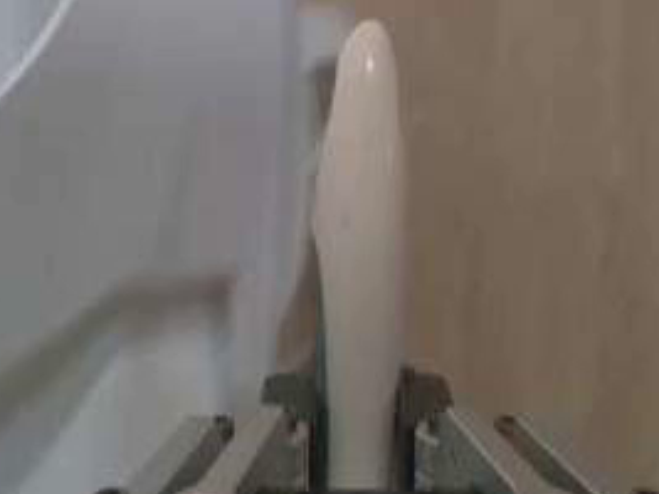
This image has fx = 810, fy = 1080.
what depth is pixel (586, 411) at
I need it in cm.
57.9

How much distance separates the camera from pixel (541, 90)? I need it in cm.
60.0

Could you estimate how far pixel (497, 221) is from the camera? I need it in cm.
63.3

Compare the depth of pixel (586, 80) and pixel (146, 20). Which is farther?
pixel (586, 80)

